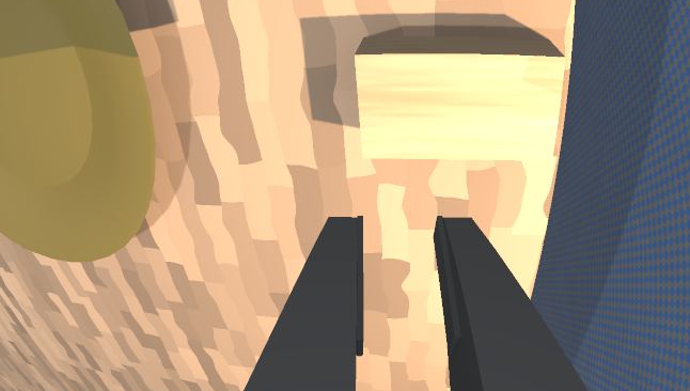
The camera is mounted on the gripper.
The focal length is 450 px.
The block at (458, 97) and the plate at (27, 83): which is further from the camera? plate
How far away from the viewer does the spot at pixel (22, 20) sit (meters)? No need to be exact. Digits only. 0.20
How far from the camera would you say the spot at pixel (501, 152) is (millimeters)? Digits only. 173
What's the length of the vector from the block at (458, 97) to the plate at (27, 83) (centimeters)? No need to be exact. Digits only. 24
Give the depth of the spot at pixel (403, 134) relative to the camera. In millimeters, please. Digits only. 176
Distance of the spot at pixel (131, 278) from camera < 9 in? No
